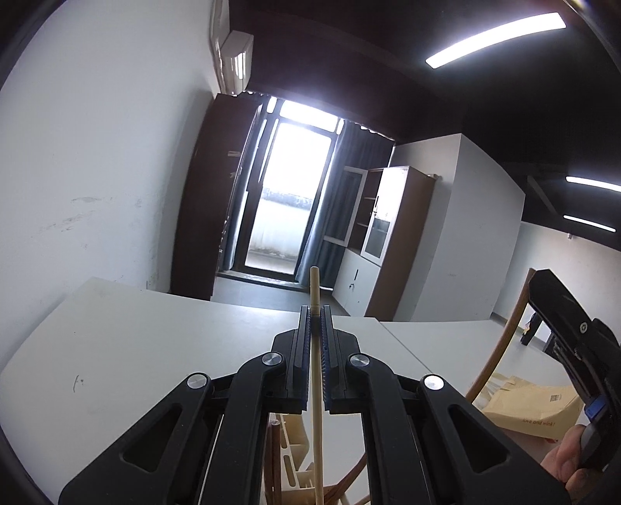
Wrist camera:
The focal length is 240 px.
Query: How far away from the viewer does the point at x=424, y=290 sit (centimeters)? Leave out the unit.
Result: 217.4
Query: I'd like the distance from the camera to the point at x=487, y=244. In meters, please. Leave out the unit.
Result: 2.279
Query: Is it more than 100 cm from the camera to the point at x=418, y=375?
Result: no
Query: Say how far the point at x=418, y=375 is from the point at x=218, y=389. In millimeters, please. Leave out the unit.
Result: 709
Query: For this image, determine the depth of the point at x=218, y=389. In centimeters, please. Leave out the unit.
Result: 6.6
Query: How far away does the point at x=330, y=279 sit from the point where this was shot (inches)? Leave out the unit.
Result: 126.2
